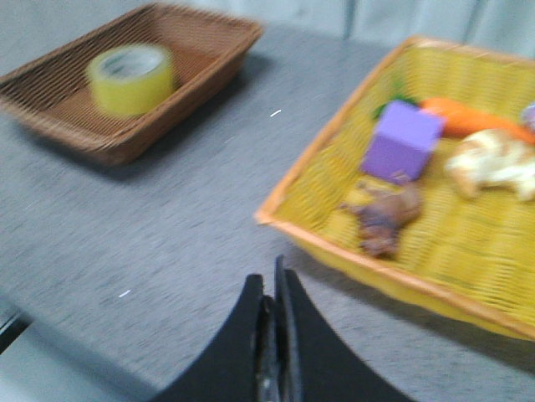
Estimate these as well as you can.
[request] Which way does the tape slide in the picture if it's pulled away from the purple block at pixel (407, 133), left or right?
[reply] Left
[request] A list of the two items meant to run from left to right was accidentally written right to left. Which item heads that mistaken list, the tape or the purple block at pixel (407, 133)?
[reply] The purple block
